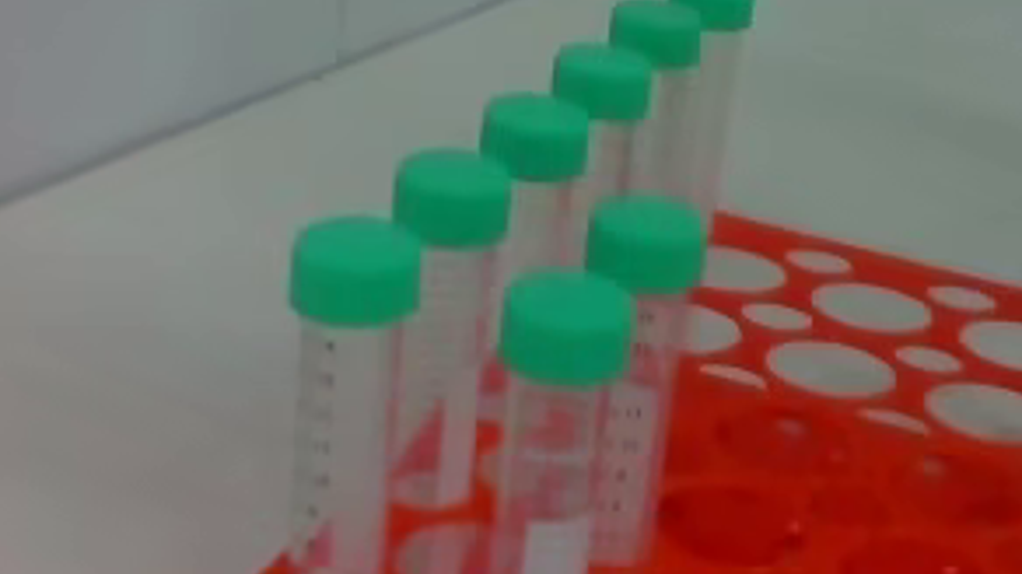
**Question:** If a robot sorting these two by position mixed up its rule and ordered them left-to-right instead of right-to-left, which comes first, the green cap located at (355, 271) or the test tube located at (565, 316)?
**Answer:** The green cap

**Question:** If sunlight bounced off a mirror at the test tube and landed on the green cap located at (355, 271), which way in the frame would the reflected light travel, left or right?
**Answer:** Left

